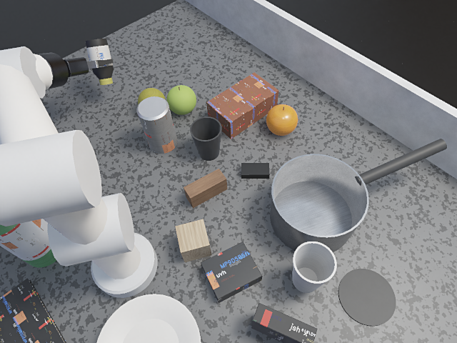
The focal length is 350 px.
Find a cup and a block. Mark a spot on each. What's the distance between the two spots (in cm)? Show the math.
Cup: pixel (206, 132), depth ≈ 77.5 cm
Block: pixel (206, 188), depth ≈ 69.5 cm
Offset across the image ≈ 12.0 cm
Depth offset = 77.5 − 69.5 = 8.0 cm
Straight-line distance = √(offset across the image² + depth offset²) = √(12.0² + 8.0²) = 14.4 cm
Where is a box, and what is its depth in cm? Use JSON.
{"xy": [282, 326], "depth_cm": 52.6}
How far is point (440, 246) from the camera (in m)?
0.66
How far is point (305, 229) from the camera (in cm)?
68.0
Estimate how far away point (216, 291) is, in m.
0.60
